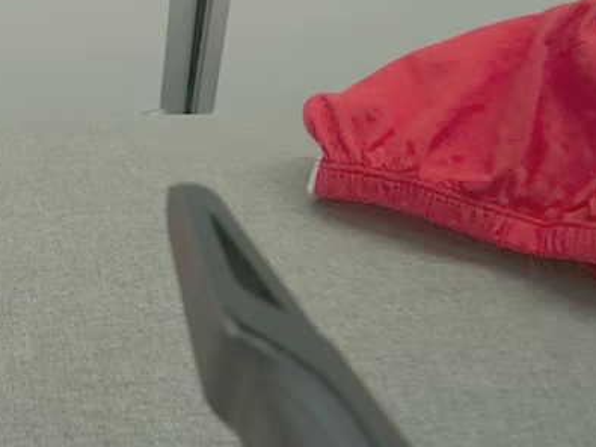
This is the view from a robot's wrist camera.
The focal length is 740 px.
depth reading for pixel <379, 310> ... 35.2 cm.
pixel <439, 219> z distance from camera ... 38.8 cm.
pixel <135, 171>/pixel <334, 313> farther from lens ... Pixel <135, 171>.
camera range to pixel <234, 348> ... 8.5 cm.
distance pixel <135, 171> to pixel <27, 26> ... 42.1 cm.
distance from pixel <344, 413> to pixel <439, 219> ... 31.5 cm.
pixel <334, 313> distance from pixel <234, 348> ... 25.9 cm.
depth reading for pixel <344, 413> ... 7.9 cm.
